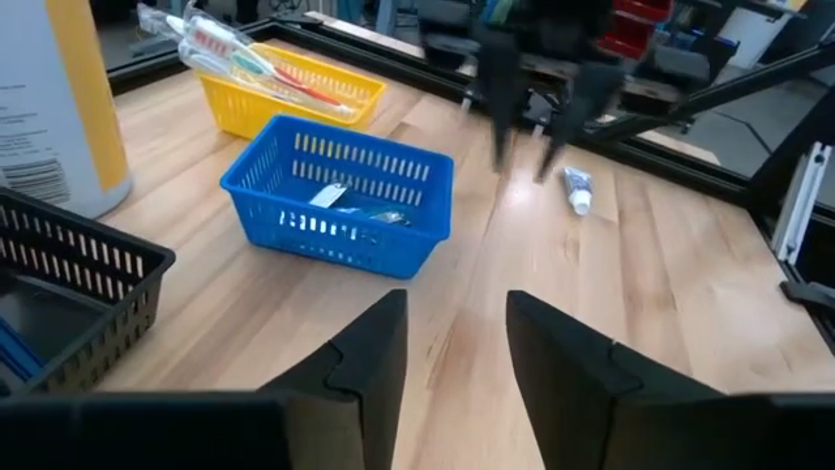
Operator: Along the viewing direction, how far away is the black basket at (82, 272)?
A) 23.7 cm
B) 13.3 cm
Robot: A) 23.7 cm
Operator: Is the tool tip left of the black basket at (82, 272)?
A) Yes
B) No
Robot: B) No
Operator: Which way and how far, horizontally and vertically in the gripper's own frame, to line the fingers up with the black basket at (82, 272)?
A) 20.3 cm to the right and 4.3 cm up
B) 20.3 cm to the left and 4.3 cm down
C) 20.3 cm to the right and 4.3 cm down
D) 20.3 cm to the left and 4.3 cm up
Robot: B) 20.3 cm to the left and 4.3 cm down
